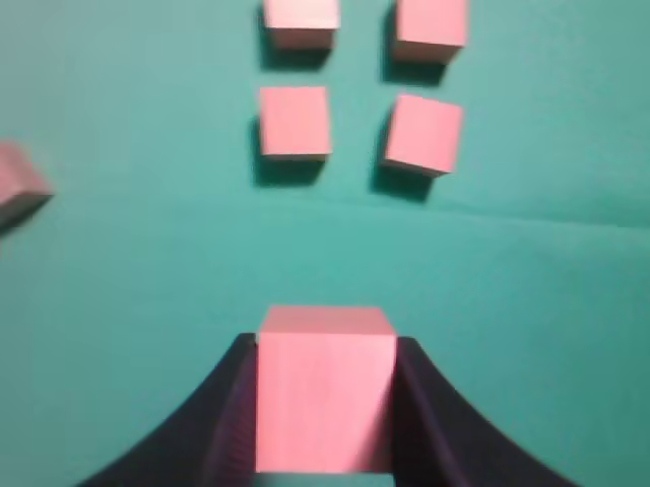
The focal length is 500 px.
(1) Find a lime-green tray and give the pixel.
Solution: I'd need a view that shows the lime-green tray, and this one doesn't.
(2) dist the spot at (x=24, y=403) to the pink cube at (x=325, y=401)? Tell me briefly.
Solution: Going straight from the spot at (x=24, y=403) to the pink cube at (x=325, y=401) covers 8.3 inches.
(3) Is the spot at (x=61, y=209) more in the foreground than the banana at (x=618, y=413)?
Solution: This photo doesn't show any banana.
